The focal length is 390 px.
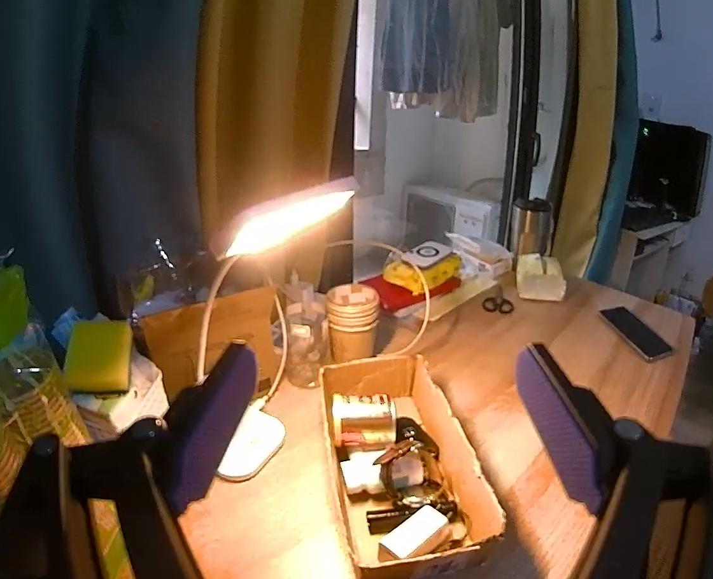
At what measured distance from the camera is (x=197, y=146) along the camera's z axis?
1.381 feet

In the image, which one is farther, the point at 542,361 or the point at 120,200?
the point at 120,200

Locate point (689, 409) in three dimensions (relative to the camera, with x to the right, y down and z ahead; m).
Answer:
(1.419, 0.581, 1.178)

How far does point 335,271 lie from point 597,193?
976mm

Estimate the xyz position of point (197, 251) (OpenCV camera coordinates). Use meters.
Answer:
(-0.206, -0.045, 0.474)

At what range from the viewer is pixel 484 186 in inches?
98.58

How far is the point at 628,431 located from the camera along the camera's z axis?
70mm

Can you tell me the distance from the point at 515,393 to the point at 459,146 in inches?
92.86

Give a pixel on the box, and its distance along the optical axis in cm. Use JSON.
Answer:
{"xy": [471, 481], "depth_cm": 32.3}

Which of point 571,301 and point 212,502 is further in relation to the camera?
point 571,301

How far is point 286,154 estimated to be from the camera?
1.795 feet

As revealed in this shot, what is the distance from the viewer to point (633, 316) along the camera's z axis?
2.019 ft

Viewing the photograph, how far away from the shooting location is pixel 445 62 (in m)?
1.51

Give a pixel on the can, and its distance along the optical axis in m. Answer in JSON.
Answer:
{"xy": [363, 418], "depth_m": 0.378}

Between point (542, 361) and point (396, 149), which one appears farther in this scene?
point (396, 149)

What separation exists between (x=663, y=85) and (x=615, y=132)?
1080 millimetres

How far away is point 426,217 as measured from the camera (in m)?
2.63

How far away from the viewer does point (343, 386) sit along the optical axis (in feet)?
1.58

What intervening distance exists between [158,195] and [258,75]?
0.677 feet
